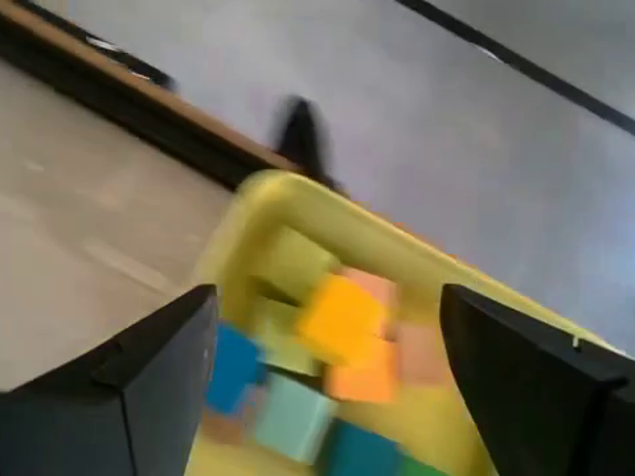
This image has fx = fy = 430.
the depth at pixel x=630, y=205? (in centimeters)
150.5

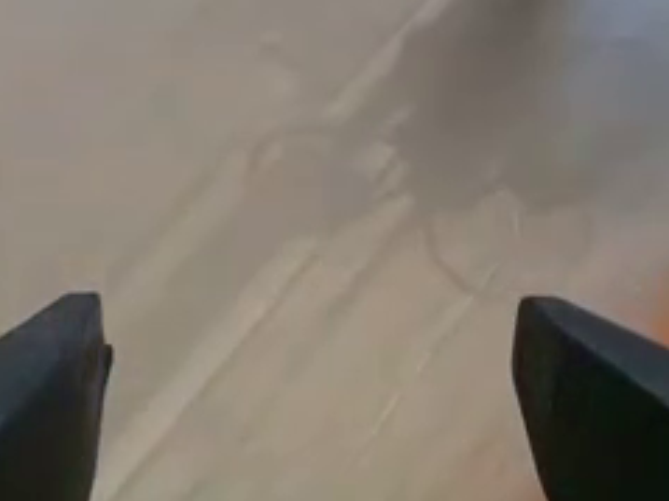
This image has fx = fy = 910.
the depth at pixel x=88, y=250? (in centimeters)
29.4

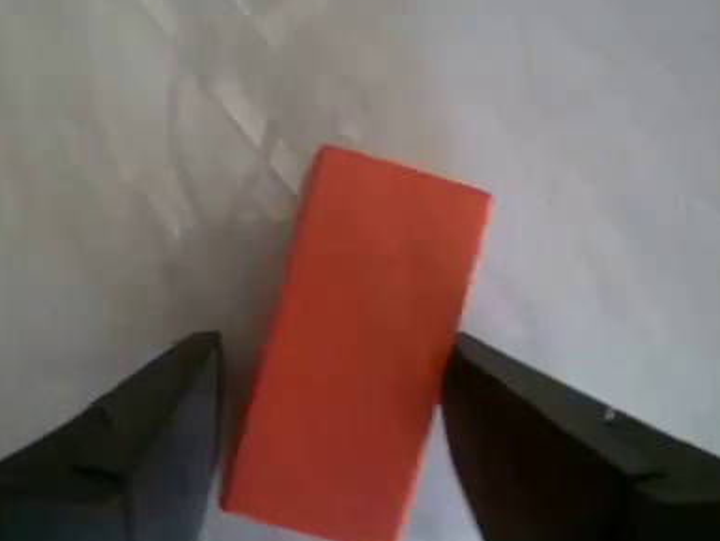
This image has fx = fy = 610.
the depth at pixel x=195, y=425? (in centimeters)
8.0

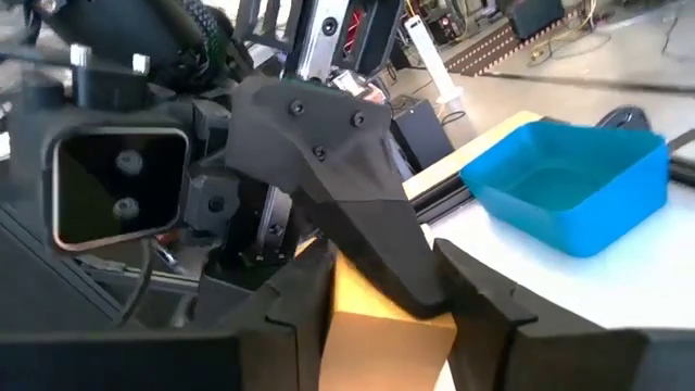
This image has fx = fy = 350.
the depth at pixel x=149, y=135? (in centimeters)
12.7

